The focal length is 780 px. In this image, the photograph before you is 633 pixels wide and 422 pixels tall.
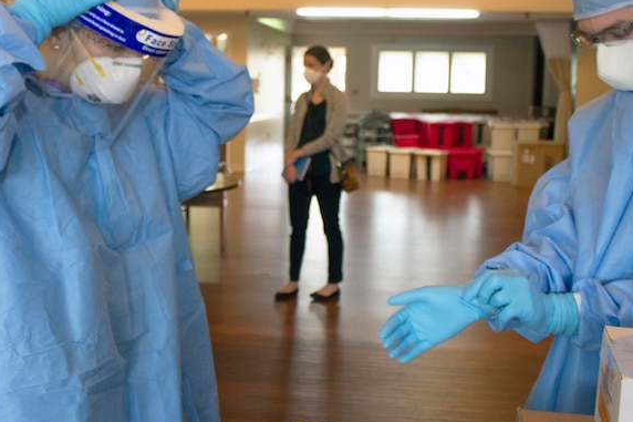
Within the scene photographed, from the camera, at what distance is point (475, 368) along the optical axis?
3654 millimetres

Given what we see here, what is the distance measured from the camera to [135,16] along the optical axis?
1.34 meters

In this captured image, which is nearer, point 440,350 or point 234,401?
point 234,401

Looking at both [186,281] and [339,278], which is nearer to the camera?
[186,281]

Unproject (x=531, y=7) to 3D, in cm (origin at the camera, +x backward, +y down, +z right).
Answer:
(-912, -239, 252)

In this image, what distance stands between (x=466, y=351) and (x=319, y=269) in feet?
5.93

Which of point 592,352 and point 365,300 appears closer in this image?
point 592,352

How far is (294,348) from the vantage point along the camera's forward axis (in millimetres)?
3872

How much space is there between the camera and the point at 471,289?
1335 mm

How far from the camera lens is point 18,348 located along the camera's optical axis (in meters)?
1.21

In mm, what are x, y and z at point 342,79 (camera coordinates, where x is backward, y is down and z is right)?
(-14241, -2423, 478)

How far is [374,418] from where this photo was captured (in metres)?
3.09

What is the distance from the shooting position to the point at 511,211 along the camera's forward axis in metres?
8.28

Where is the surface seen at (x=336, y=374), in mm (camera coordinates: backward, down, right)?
(-3546, 739, 92)

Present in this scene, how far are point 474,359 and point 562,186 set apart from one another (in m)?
2.35

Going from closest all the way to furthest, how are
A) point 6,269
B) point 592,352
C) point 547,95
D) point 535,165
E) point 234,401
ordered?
point 6,269 < point 592,352 < point 234,401 < point 535,165 < point 547,95

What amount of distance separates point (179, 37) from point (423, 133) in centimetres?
1038

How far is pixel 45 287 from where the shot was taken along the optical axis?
1260 mm

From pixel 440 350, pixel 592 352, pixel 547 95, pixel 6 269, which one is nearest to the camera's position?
pixel 6 269

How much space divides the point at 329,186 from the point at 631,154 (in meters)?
3.15

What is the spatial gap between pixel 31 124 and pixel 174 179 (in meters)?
0.38

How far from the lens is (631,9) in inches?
54.7

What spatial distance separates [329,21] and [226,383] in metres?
10.8
